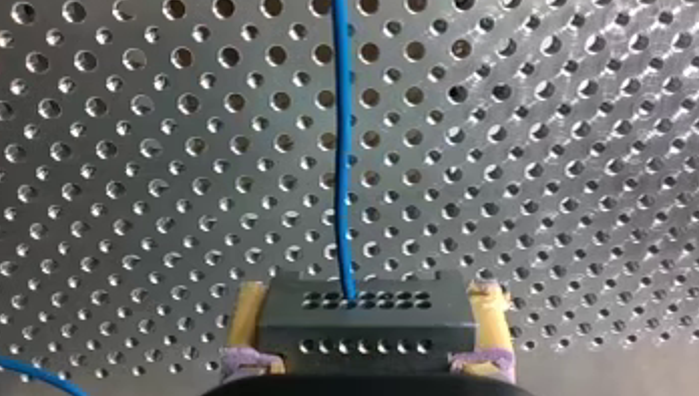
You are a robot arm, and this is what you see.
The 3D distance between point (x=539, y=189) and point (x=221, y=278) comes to 0.165 meters.
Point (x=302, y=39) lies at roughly 0.260 meters from the camera.
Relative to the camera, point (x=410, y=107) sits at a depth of 0.275 meters.
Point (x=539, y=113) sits 0.280 meters from the camera.
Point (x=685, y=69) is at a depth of 0.276 meters.
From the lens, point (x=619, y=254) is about 0.321 meters away.
